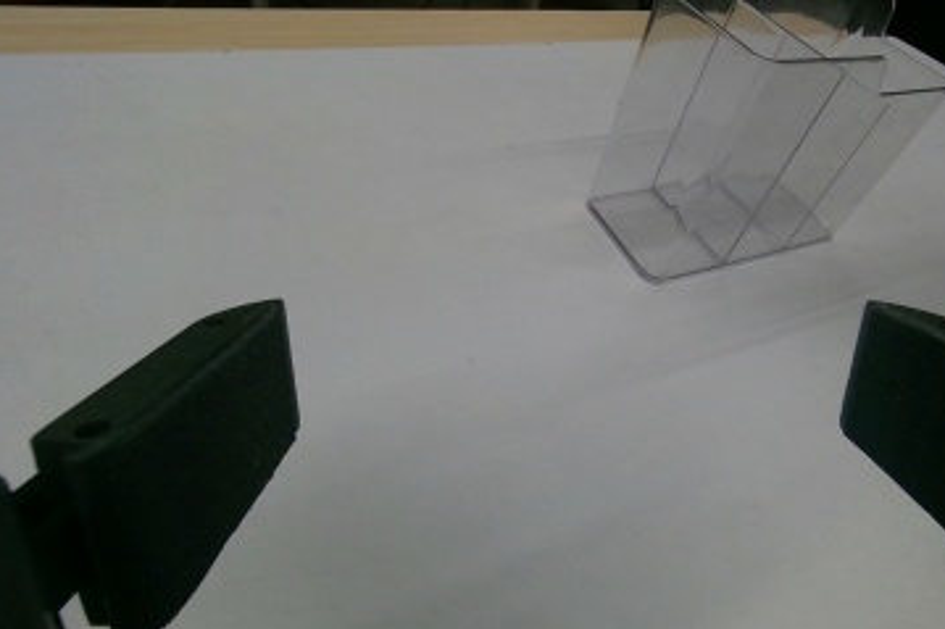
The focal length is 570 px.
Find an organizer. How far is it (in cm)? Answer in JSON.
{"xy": [777, 101], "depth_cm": 19.1}
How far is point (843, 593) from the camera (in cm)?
17.3
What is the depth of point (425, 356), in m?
0.200
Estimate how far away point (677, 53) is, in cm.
20.2
